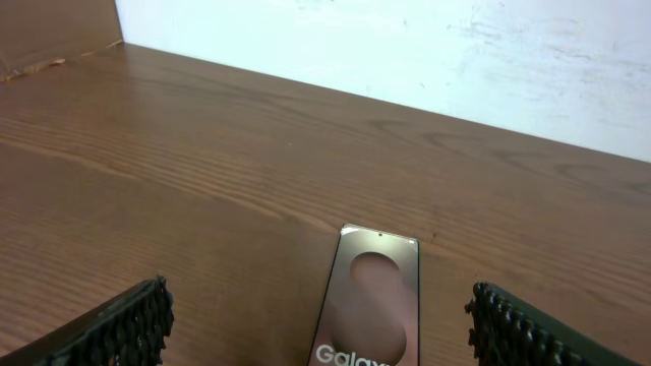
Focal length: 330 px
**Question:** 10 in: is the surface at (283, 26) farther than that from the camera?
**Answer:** yes

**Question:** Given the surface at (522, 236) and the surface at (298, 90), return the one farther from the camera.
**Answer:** the surface at (298, 90)

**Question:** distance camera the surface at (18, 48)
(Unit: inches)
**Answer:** around 18.3 in

